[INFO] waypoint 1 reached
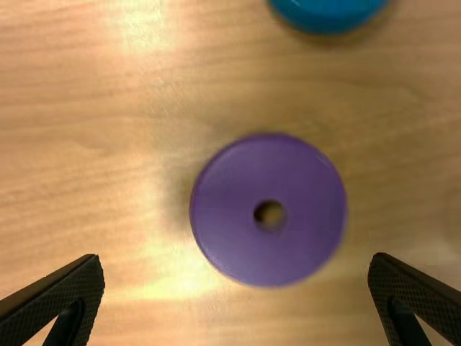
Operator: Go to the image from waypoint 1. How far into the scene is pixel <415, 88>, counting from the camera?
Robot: 5.6 inches.
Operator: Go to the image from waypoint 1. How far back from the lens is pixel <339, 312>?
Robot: 6.3 inches.
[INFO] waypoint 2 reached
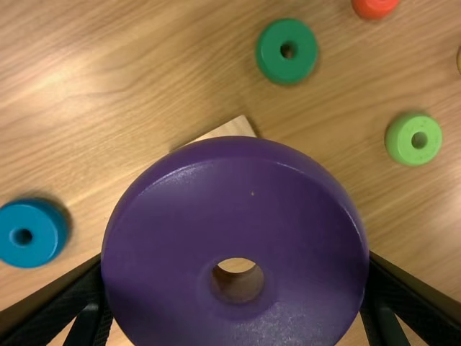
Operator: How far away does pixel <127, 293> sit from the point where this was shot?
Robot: 2.8 inches.
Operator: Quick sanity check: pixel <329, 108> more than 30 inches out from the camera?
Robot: No.
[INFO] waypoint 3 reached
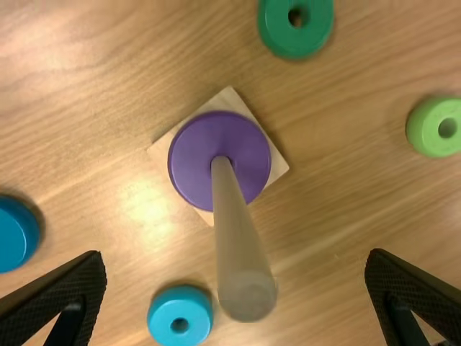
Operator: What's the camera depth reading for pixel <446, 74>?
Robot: 9.7 inches.
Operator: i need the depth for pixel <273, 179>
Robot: 9.1 inches.
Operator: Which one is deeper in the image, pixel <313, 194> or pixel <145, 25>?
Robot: Pixel <313, 194>.
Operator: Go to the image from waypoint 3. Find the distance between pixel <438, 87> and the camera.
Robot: 9.8 inches.
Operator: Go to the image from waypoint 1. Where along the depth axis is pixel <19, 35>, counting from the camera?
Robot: 5.7 inches.
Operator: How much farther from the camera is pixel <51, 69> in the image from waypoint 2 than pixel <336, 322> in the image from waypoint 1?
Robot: 3.8 inches.
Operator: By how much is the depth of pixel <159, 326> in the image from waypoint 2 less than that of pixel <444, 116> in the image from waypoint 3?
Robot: 6.1 inches.
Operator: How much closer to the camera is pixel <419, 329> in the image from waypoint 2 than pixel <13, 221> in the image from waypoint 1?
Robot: 4.0 inches.
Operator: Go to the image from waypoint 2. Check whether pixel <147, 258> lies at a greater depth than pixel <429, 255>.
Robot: No.
